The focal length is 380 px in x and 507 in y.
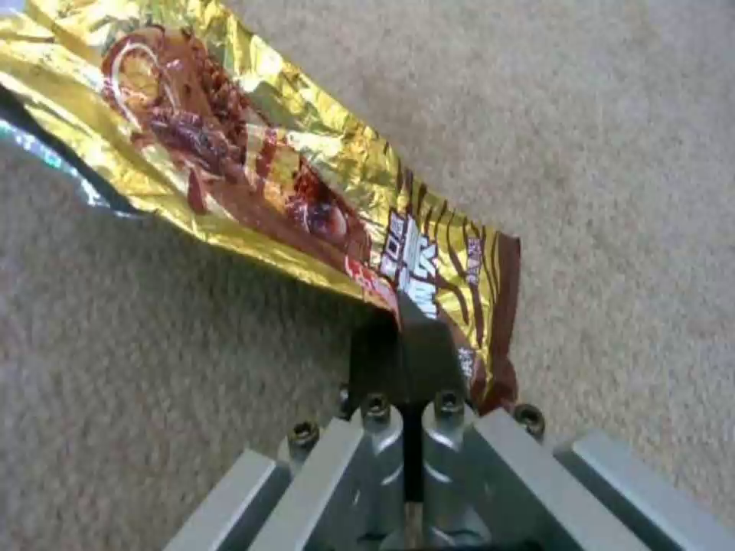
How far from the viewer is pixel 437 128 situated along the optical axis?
6.96 inches

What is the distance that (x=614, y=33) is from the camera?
0.256 metres

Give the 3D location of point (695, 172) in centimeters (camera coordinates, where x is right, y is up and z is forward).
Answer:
(18.5, 4.2, 21.1)

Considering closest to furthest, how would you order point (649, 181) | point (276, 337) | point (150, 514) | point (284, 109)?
point (150, 514), point (276, 337), point (284, 109), point (649, 181)

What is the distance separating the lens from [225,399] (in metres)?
0.108

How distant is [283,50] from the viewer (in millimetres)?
172

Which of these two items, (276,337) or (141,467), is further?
(276,337)

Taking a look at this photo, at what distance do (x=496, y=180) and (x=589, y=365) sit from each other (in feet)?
0.228

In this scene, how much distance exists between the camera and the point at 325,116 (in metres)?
0.148

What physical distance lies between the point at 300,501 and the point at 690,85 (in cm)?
31.7

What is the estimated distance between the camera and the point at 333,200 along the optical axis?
0.463 feet

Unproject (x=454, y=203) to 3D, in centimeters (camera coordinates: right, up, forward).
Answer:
(3.7, 2.1, 16.0)

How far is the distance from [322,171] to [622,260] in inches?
5.43

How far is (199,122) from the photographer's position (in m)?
0.130

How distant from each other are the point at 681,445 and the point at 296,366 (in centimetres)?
14.0

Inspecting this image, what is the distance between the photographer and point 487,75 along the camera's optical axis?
204 mm

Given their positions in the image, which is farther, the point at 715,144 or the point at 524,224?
the point at 715,144

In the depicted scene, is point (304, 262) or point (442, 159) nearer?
point (304, 262)

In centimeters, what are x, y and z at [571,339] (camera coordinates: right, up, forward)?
(7.9, -2.0, 14.6)

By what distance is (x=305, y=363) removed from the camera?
117 millimetres

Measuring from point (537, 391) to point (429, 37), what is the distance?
5.84 inches

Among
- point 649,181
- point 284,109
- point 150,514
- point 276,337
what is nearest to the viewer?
point 150,514
